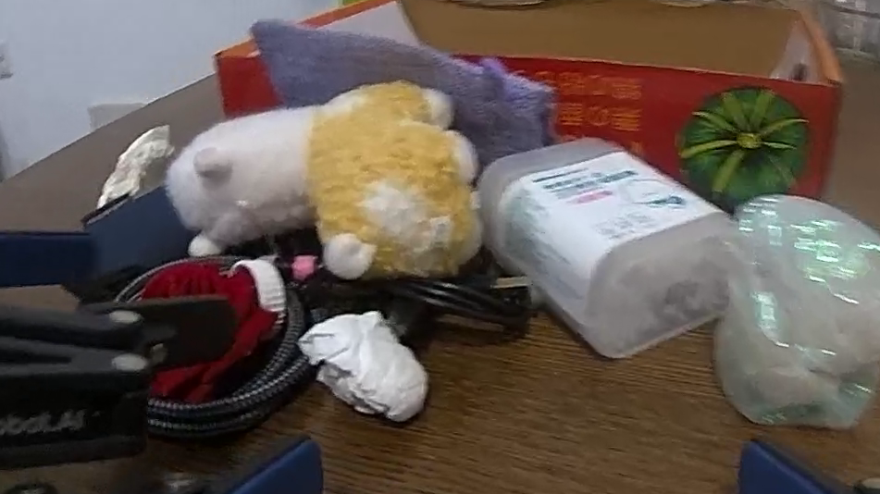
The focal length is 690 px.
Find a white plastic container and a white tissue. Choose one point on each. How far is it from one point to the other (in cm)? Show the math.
White plastic container: at (623, 251), depth ≈ 21.2 cm
White tissue: at (371, 368), depth ≈ 19.3 cm
Offset across the image ≈ 8.2 cm
Depth offset = 21.2 - 19.3 = 1.9 cm
Distance = sqrt(offset across the image^2 + depth offset^2) = sqrt(8.2^2 + 1.9^2) = 8.4 cm
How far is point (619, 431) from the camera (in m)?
0.20
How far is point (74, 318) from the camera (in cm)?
12.0
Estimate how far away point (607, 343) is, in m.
0.22
